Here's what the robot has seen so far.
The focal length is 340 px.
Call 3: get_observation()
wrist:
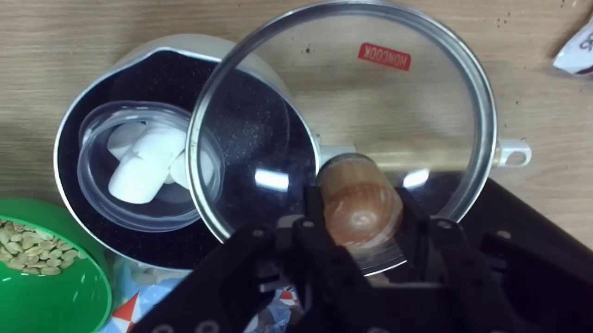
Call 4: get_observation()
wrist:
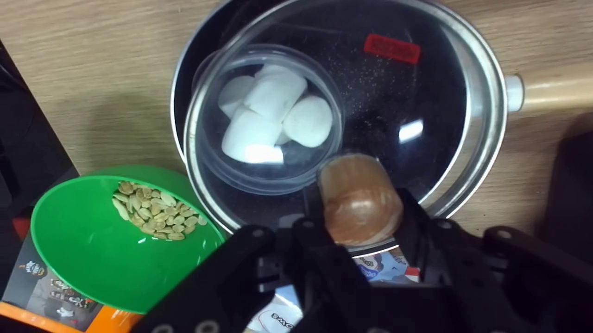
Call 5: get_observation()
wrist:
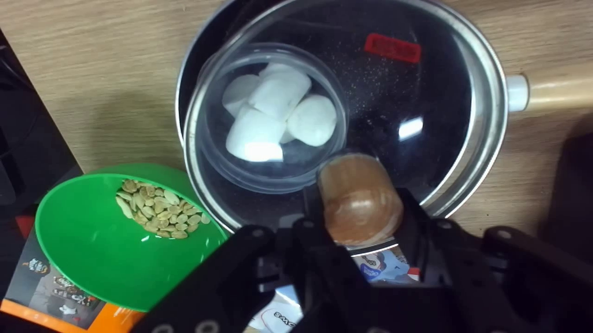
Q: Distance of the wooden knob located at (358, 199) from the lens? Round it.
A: 15cm
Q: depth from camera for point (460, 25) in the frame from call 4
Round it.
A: 16cm
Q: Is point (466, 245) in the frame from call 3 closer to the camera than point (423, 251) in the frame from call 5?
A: Yes
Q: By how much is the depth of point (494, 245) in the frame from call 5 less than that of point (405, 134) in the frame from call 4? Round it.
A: 8cm
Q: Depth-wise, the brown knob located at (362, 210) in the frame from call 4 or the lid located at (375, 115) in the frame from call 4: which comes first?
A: The brown knob
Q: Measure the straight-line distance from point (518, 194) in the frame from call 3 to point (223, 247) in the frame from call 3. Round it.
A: 40cm
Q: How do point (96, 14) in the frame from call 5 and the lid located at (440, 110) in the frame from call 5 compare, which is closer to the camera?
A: The lid located at (440, 110) in the frame from call 5
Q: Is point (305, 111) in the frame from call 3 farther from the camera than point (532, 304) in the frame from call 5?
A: Yes
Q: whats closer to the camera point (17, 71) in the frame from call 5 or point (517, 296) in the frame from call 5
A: Point (517, 296) in the frame from call 5
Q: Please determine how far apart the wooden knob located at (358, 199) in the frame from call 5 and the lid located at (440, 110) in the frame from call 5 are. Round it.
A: 8cm
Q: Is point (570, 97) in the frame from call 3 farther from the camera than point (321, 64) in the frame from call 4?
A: Yes
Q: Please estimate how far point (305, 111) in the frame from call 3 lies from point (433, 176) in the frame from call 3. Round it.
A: 13cm
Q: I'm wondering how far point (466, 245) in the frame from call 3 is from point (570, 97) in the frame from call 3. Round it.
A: 33cm
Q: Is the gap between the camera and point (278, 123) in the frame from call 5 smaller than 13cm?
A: No
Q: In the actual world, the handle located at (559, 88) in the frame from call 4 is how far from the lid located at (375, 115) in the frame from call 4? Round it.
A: 10cm
